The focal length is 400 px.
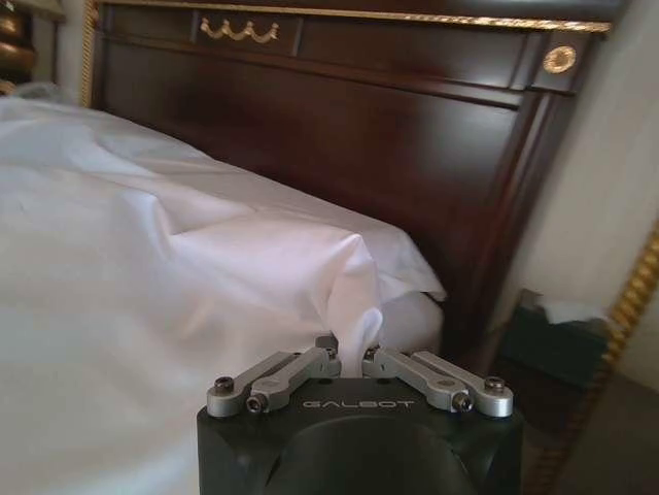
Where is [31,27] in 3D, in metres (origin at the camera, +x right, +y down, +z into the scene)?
(-1.414, -1.076, 1.941)

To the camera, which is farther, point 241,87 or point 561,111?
point 241,87

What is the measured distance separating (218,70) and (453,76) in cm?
76.3

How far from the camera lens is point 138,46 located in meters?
1.535

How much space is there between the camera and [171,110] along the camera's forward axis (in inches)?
56.58

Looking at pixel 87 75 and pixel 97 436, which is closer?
pixel 97 436

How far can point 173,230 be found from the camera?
666 mm

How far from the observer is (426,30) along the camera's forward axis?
0.862m

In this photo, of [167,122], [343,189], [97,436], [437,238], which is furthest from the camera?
[167,122]

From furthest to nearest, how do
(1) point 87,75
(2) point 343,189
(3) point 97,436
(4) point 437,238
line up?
(1) point 87,75 > (2) point 343,189 > (4) point 437,238 > (3) point 97,436

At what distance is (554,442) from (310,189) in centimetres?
77.1

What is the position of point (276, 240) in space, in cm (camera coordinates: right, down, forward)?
(-6.9, -1.3, 58.8)

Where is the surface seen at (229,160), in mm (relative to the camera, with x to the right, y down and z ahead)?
(-298, -281, 1266)

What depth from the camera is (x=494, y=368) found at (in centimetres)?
66.6

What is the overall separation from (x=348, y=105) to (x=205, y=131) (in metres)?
0.567

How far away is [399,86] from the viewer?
0.908 metres

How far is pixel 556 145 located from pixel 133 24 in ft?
5.129

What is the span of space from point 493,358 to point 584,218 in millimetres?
382

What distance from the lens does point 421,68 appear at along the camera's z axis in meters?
0.876

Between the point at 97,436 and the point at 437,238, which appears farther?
the point at 437,238

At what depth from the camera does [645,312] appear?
78.1 cm

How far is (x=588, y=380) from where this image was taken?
0.637m

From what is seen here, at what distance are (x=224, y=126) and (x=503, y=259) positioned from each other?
90.7 cm
